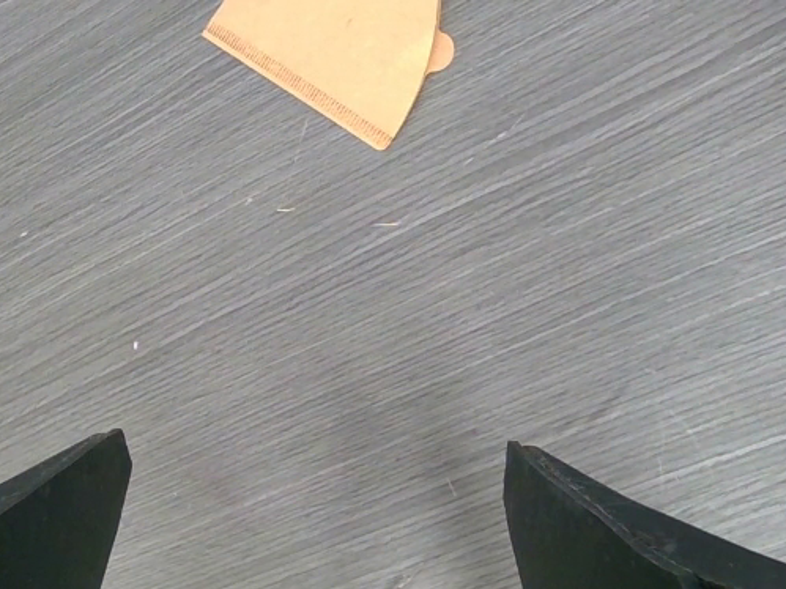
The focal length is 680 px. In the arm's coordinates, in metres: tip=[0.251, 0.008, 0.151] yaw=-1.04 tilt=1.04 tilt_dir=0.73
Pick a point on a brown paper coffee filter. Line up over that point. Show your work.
Brown paper coffee filter: pixel (347, 51)
Going straight down, the gripper lands at: (425, 464)
Offset right in the image ≈ -0.032 m
Offset up in the image ≈ 0.186 m
Image right, in the arm's axes = (cos(yaw), sin(yaw)) = (cos(-1.04), sin(-1.04)) = (0.506, -0.862)
Image up, in the arm's axes = (-sin(yaw), cos(yaw)) = (0.862, 0.506)
Move = offset right × image right + offset up × image up = -0.032 × (0.506, -0.862) + 0.186 × (0.862, 0.506) = (0.144, 0.122) m
Target = tip + move = (0.251, 0.008) + (0.144, 0.122) = (0.395, 0.130) m
Length of the move = √(0.144² + 0.122²) = 0.189 m
Lined up already (within 0.02 m)? 0.189 ≥ 0.02, so no
